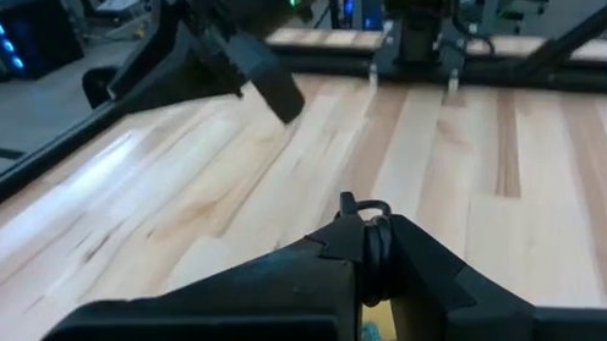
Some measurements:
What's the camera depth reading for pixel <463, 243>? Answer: 30.8cm
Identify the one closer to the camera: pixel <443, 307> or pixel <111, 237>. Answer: Pixel <443, 307>
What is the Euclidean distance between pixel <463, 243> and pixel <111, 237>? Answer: 30.3cm
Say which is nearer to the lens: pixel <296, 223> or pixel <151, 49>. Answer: Pixel <151, 49>
